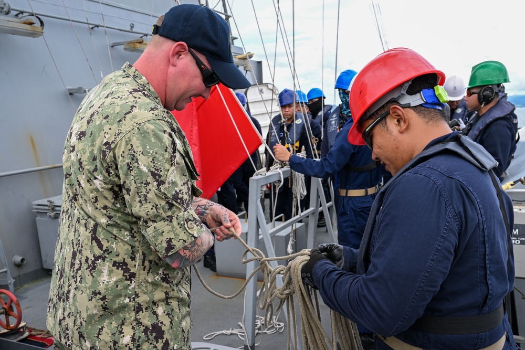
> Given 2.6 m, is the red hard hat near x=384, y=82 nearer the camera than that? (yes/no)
Yes.
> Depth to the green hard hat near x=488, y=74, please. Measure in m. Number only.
3.16
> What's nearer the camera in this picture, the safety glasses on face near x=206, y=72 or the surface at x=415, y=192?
surface at x=415, y=192
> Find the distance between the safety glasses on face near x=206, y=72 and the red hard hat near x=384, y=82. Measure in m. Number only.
0.45
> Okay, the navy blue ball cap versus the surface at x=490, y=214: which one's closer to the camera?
surface at x=490, y=214
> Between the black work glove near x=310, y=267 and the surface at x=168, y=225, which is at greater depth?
black work glove near x=310, y=267
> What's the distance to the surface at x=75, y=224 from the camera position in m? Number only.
1.35
